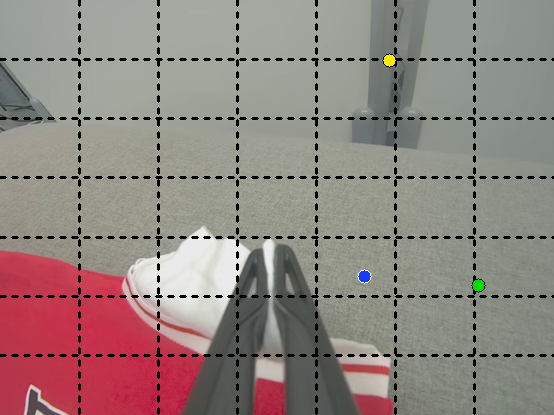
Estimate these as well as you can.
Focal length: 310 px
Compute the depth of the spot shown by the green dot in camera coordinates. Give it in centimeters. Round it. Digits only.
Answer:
19
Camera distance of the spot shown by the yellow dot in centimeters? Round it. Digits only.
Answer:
47
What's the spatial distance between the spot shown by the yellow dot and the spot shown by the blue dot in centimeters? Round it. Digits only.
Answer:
39
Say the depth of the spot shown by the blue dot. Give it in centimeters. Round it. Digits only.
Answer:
20
